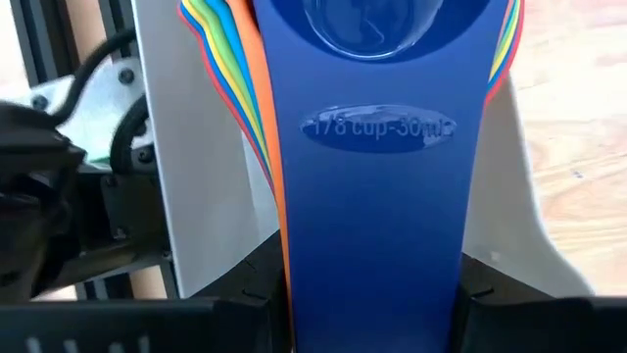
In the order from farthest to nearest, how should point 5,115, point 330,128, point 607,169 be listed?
point 607,169, point 5,115, point 330,128

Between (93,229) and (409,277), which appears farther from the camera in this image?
(93,229)

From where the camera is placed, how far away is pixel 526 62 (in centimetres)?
17.3

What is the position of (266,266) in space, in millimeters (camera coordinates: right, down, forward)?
(-11, 19, 70)

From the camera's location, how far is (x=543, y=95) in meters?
0.173

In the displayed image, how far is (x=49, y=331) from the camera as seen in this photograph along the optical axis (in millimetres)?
36

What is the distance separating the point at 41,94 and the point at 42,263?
0.159 metres

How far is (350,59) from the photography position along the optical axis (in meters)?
0.054

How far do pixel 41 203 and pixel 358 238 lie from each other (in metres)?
0.075

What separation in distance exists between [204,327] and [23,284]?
7.4 cm

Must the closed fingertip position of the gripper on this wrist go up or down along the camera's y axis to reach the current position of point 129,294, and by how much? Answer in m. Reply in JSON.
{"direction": "down", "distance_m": 0.056}

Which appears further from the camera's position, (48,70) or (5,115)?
(48,70)

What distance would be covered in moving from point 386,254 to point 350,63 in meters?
0.036

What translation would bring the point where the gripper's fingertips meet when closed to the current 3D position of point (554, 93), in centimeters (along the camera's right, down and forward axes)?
(12.0, -6.6, 6.3)

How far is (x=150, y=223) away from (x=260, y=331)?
110 millimetres

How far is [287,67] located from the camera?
0.179 feet

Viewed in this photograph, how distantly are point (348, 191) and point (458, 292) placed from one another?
29 mm

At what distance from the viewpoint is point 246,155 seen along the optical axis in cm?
19.1

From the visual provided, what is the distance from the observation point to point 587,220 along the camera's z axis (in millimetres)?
172

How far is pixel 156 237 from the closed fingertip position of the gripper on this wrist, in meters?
0.103

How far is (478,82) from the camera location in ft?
0.177

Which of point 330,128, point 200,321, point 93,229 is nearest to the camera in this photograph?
point 200,321

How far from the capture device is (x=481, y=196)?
17.3cm

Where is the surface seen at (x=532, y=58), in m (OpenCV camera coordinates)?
(0.119, -0.067, 0.173)

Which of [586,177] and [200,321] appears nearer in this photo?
[200,321]

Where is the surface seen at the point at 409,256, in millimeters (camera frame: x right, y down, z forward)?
(18, 15, 62)

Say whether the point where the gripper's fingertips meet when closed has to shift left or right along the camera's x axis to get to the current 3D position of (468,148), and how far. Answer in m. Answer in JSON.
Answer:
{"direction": "right", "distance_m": 0.017}
